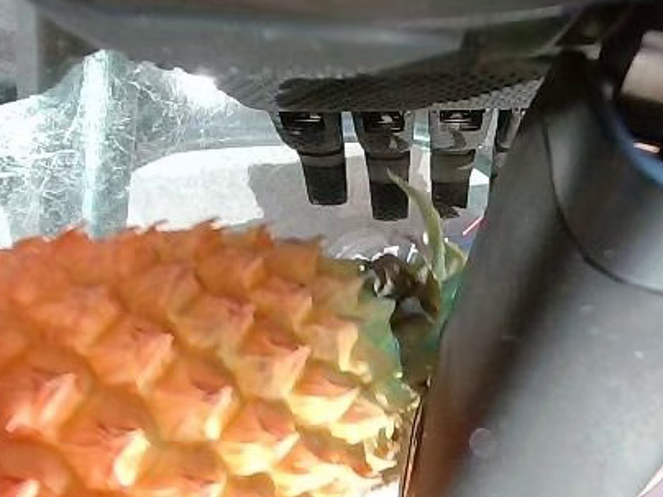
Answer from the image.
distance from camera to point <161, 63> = 6.9 cm.
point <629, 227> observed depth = 4.5 cm.
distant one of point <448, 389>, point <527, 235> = Point <448, 389>.
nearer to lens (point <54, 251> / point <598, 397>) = Point <598, 397>.
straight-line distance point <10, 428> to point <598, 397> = 9.6 cm.
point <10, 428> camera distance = 9.7 cm.
